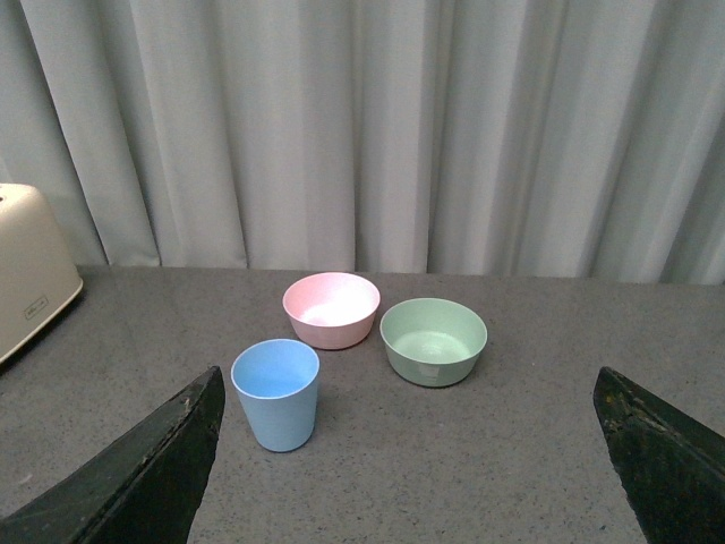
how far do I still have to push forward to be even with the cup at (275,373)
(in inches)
10.3 in

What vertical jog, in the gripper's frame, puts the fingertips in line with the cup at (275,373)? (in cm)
23.4 cm down

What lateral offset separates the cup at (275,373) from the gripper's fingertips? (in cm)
9.5 cm to the left

